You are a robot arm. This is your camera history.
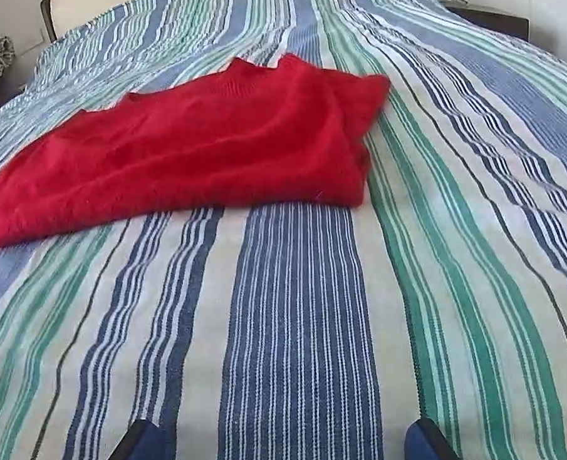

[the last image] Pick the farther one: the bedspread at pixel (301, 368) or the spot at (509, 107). the spot at (509, 107)
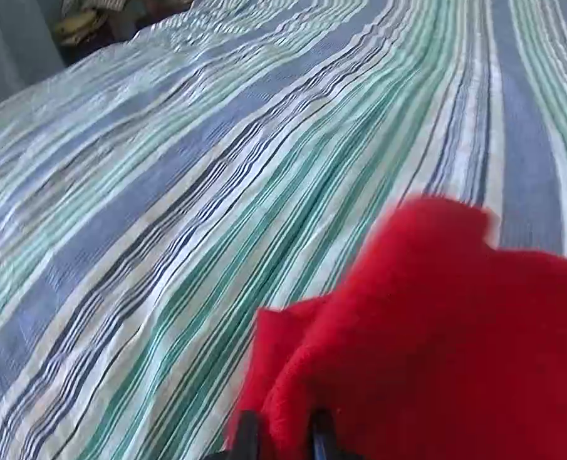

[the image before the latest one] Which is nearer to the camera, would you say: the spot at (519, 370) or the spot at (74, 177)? the spot at (519, 370)
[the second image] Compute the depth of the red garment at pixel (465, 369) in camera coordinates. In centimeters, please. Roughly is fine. 15 cm
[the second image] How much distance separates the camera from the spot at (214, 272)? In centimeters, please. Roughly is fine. 24 cm
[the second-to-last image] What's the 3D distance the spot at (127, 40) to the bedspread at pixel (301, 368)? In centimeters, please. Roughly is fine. 143 cm
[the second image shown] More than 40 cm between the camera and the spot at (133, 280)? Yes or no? no
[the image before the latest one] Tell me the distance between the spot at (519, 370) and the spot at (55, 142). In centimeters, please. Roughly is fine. 39 cm
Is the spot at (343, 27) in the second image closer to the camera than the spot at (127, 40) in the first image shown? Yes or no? yes
